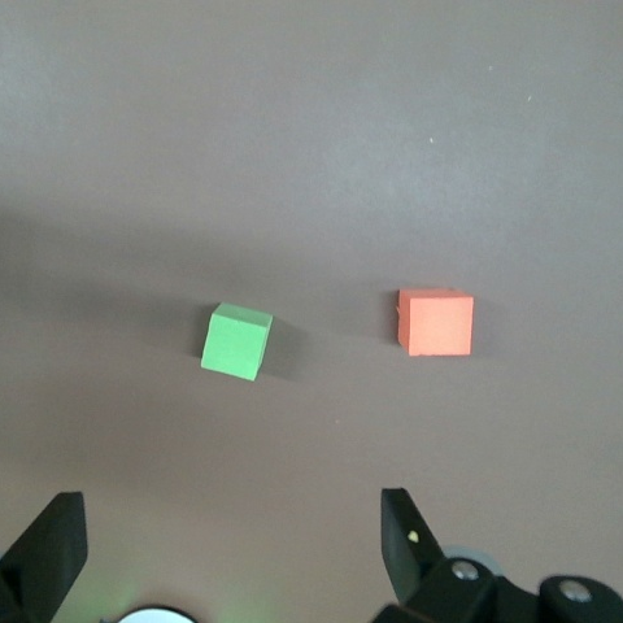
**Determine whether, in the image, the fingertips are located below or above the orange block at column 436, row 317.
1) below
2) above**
1

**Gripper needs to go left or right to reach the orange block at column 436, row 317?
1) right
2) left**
1

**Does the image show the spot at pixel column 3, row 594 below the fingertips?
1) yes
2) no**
1

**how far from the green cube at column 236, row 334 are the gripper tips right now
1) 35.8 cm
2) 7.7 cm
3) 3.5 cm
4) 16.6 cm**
1

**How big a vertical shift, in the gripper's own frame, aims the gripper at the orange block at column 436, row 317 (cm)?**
1.7 cm up

